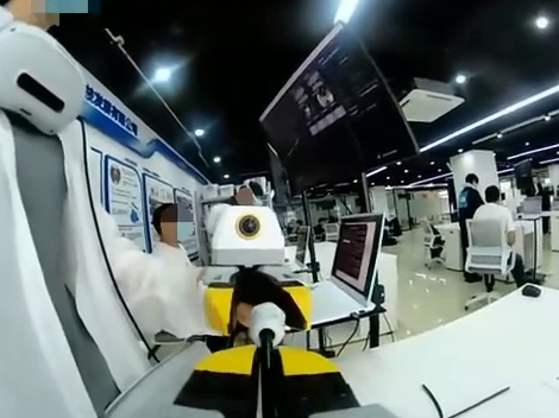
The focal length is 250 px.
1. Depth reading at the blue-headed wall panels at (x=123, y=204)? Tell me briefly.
It's roughly 6.0 ft from the lens.
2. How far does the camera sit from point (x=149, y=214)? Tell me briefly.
7.5 ft, roughly.
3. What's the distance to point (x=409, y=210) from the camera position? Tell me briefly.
I'd say 17.3 ft.
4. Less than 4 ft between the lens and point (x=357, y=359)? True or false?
True
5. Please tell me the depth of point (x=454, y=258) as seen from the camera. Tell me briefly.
Looks like 10.8 ft.
